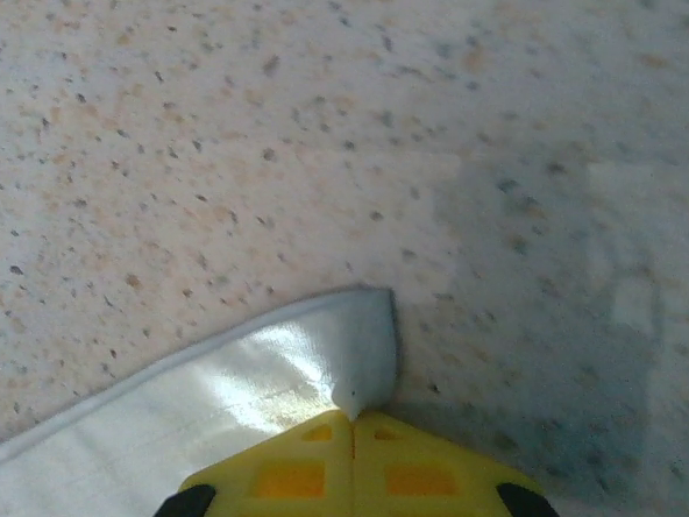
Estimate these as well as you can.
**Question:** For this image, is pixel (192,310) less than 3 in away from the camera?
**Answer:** No.

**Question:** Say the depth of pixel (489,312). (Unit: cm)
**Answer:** 8.7 cm.

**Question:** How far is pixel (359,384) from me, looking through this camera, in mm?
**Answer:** 94 mm.

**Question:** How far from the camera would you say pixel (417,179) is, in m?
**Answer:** 0.088 m.

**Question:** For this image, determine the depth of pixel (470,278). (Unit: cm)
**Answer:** 8.7 cm.

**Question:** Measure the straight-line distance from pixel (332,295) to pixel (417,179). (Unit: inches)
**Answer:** 1.1 in.

